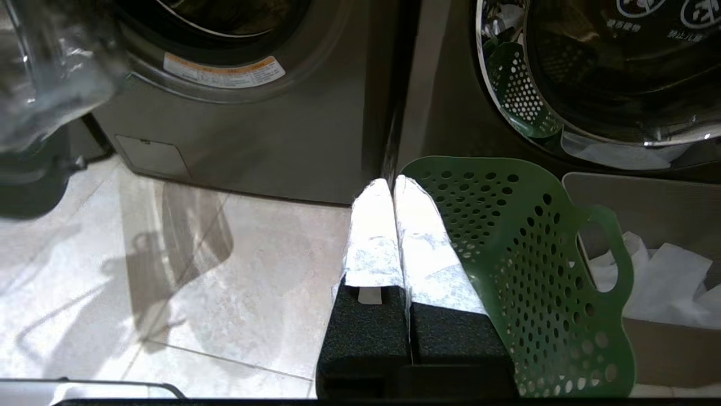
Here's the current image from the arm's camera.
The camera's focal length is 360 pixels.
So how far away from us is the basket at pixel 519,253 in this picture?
Approximately 697 millimetres.

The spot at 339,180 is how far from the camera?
Roughly 859 millimetres from the viewpoint.

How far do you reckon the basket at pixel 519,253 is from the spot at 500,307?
Roughly 131 millimetres in a straight line.

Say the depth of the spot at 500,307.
I'd estimate 752 millimetres.

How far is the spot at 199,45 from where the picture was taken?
The camera is 708 millimetres from the spot at 199,45.

